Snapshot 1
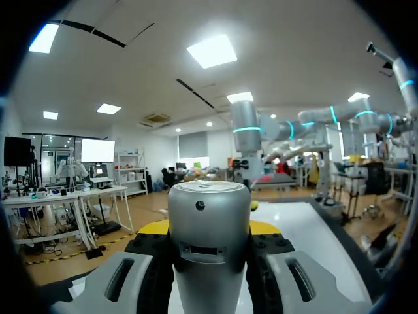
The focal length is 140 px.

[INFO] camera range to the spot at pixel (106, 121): 3.5 m
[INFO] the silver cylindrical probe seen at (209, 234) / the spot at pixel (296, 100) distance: 4.3 m
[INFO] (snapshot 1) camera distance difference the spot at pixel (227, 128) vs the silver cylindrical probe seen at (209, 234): 5.4 m
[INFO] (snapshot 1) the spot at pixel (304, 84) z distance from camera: 2.2 m
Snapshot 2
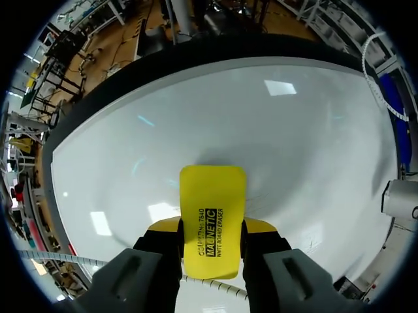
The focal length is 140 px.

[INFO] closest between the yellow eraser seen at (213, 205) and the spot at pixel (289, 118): the yellow eraser seen at (213, 205)
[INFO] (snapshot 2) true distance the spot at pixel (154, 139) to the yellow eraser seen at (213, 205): 0.1 m
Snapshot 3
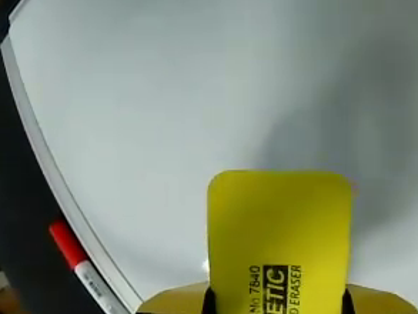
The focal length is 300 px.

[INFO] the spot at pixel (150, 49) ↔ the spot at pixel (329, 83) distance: 0.1 m
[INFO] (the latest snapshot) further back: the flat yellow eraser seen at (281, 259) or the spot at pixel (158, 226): the spot at pixel (158, 226)
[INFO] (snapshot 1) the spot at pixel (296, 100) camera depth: 3.1 m
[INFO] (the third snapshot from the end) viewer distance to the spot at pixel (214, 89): 2.8 m
